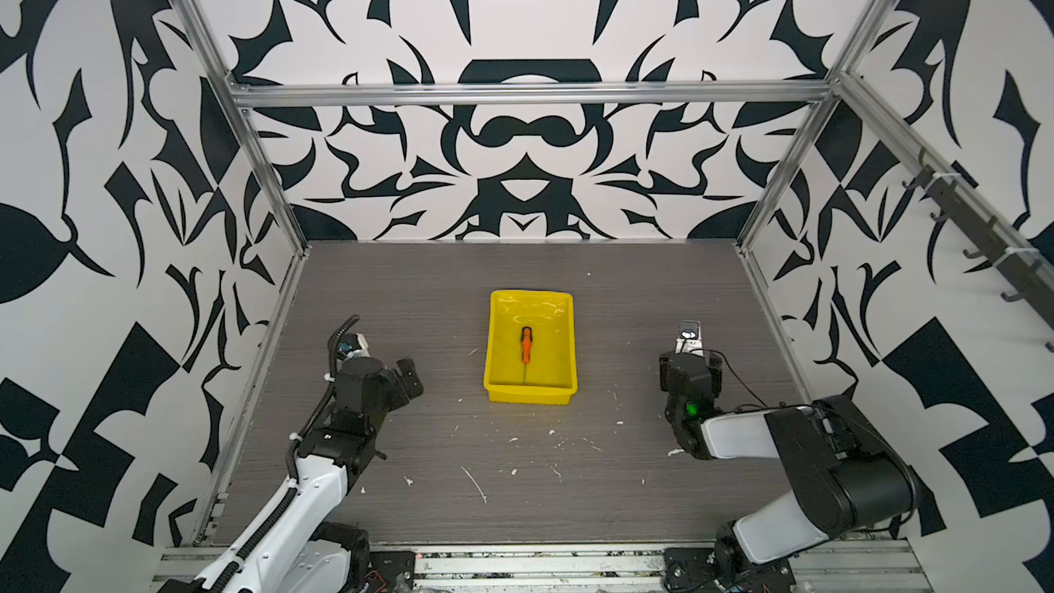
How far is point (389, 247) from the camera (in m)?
1.253
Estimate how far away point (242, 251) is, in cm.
103.1
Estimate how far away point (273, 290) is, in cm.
118.7
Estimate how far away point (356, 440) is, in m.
0.614
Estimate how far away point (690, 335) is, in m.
0.815
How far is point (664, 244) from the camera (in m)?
1.262
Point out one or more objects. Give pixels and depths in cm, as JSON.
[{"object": "orange black screwdriver", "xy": [527, 335], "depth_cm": 102.6}, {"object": "yellow plastic bin", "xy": [549, 376], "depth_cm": 99.1}]
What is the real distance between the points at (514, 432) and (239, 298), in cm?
65.1
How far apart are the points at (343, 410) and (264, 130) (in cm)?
71.2
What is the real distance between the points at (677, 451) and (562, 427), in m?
0.216
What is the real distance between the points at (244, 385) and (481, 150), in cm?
73.9
